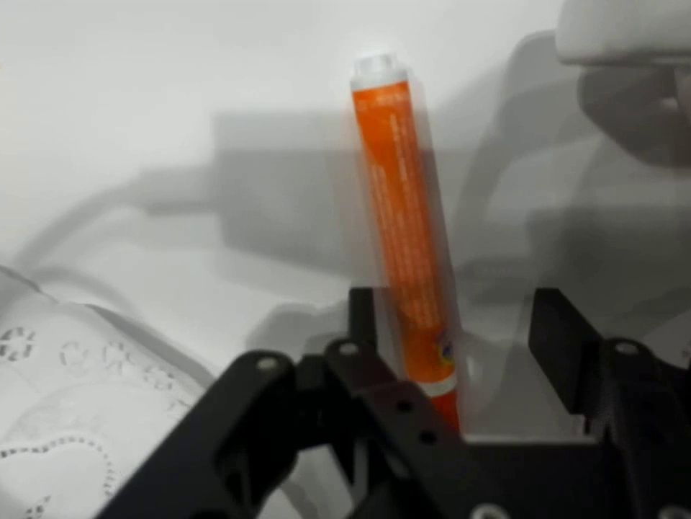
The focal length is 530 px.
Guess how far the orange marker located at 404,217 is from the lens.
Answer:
157 mm
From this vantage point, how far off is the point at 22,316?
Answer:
181 mm
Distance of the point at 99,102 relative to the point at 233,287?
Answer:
69 mm
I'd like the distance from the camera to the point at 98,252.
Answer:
175 mm
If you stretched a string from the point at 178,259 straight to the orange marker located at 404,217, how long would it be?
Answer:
76 mm
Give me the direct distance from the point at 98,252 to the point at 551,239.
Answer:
147 mm
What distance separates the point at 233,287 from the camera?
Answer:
178 mm
